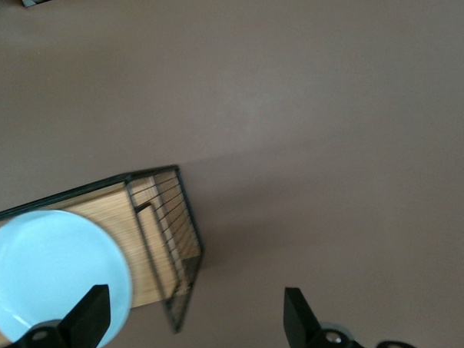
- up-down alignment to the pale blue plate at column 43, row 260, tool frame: down: 57 millimetres
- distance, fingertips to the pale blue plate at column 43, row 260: 292 millimetres
